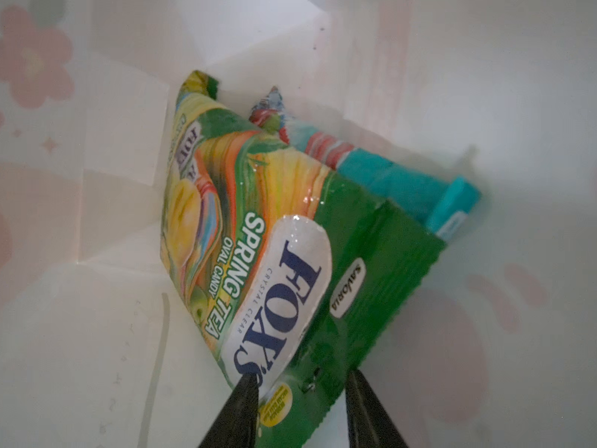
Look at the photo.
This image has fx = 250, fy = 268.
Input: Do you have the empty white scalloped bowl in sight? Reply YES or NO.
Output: NO
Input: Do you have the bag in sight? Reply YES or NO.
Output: YES
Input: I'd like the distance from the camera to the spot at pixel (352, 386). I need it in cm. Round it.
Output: Depth: 8 cm.
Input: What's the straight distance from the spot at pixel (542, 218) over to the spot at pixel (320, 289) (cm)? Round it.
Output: Around 8 cm.
